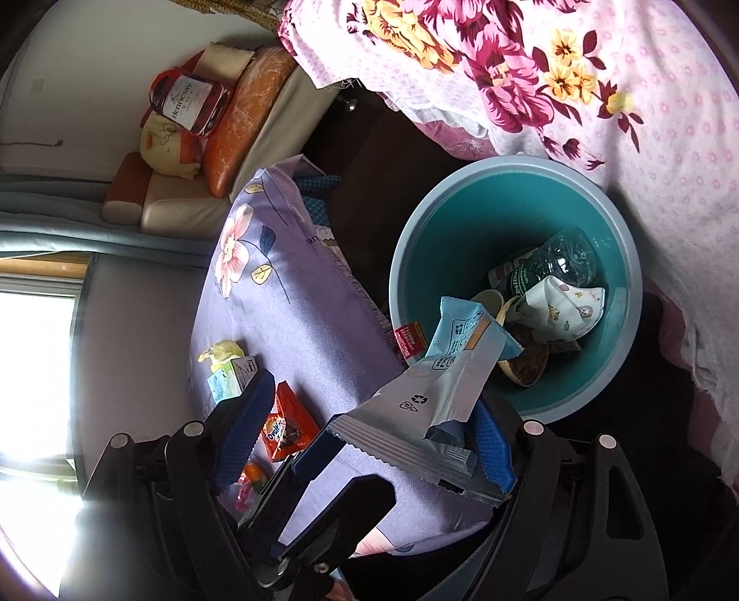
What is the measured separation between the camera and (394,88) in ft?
1.021

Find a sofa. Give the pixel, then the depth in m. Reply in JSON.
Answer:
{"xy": [185, 199], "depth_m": 0.914}

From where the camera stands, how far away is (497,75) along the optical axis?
0.499 feet

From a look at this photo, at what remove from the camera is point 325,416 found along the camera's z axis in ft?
0.887

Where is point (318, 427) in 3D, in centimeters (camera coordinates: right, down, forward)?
(-4.9, 13.7, 27.8)

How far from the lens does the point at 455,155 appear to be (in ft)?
1.672

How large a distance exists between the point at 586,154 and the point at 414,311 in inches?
8.71

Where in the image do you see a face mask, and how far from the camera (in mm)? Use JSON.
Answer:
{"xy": [568, 309], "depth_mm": 241}

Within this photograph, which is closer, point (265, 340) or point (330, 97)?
point (265, 340)

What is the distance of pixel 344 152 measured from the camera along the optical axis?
3.542ft

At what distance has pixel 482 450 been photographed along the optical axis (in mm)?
80

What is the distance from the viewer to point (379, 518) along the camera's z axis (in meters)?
0.076

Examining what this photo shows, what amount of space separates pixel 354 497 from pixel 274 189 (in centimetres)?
46.8

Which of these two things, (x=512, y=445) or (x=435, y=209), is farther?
(x=435, y=209)

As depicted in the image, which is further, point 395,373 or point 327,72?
point 327,72

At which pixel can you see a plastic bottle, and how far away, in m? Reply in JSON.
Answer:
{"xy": [564, 259], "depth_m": 0.238}

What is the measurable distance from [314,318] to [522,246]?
0.965ft

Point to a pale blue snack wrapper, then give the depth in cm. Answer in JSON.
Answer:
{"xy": [443, 383], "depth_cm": 10.9}

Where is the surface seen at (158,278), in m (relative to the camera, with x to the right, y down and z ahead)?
(-0.884, -0.085, 0.981)

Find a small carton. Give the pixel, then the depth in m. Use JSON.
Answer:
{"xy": [230, 377], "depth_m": 0.353}

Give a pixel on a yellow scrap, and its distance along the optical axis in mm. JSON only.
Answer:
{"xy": [221, 352], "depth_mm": 378}

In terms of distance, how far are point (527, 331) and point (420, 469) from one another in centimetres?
24.8

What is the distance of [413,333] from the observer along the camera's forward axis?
0.919ft
